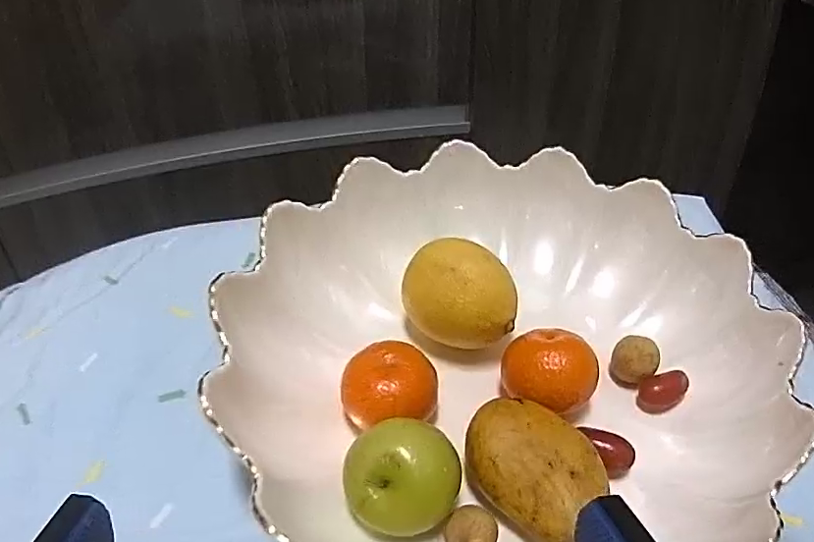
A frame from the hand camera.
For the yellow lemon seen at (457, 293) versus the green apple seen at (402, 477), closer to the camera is the green apple.
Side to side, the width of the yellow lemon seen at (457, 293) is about 5.7 cm.
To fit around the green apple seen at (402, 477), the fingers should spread 4.7 cm.
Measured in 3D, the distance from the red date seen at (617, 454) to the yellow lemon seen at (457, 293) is 10.8 cm.
